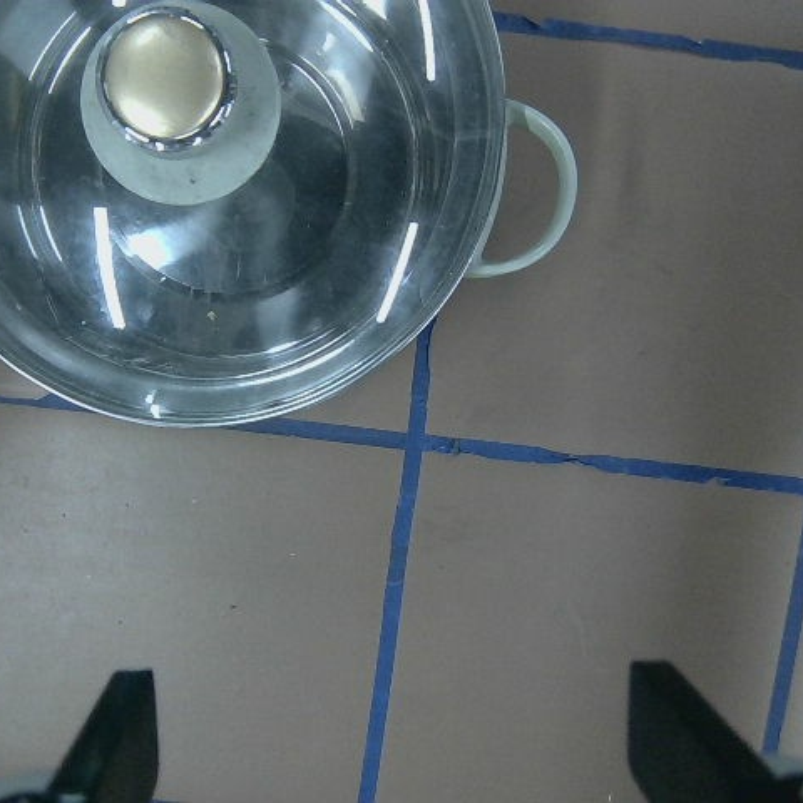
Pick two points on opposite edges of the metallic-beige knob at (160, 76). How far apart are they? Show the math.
True span ~ 3.8 cm
Edges: (104, 76), (226, 76)
Span in the image = 226 - 104 = 122 px
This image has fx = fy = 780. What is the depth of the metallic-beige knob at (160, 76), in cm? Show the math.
Distance from the camera = focal length * true span / span in the image = 780 * 3.8 / 122 = 24.3 cm
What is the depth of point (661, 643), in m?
0.453
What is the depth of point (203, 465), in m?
0.446
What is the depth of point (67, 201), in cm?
38.5
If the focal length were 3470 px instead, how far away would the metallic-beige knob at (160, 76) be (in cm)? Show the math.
Distance from the camera = focal length * true span / span in the image = 3470 * 3.8 / 122 = 108.1 cm
